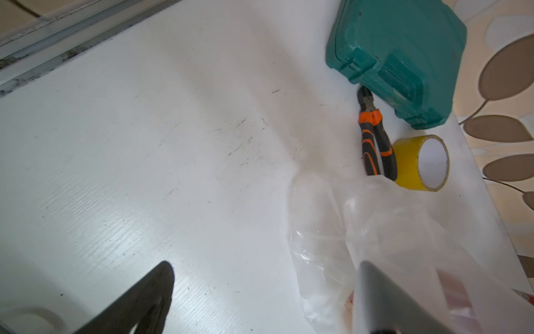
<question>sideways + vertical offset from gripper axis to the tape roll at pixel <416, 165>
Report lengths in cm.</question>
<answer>Right 24.0 cm and down 4.5 cm.</answer>
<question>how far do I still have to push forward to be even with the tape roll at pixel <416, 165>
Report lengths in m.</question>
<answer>0.204 m.</answer>
